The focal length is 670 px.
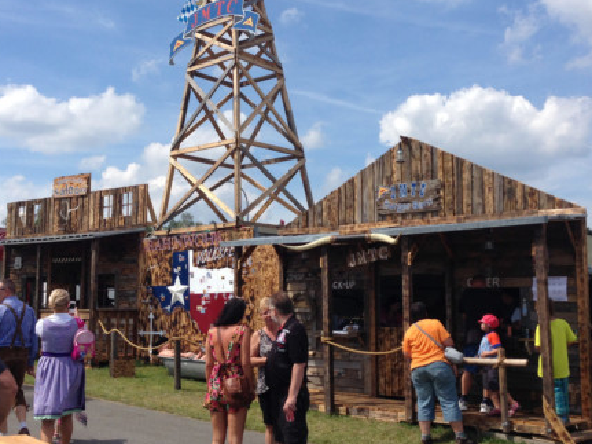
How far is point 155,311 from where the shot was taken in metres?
16.9

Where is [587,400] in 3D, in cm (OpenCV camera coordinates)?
(376, 230, 865)

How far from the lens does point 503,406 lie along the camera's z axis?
8.29 meters

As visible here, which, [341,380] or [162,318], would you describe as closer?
[341,380]

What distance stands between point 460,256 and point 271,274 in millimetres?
4458

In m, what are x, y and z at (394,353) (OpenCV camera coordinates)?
(1.65, 2.20, 11.17)

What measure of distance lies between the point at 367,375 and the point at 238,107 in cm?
924

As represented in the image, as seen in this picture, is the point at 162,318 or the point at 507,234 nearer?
the point at 507,234

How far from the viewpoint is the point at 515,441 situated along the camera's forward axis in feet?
26.8

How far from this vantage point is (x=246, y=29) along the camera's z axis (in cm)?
1873

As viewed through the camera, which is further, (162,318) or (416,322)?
(162,318)

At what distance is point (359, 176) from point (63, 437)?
6.51m

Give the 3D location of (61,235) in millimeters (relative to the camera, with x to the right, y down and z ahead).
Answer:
(-6481, 380, 18340)

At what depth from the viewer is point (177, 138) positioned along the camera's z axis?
19.5 metres

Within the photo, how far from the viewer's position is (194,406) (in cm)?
1096

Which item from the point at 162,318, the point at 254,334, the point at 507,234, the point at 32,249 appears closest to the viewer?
the point at 254,334

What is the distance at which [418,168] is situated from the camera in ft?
35.3

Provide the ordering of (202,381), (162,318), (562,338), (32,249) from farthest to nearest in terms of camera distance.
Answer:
1. (32,249)
2. (162,318)
3. (202,381)
4. (562,338)

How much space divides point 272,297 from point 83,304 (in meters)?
15.0

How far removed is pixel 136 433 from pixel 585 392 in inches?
233

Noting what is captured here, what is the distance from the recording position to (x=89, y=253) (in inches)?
754

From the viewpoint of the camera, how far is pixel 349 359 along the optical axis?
463 inches

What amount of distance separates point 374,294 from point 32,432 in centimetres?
580
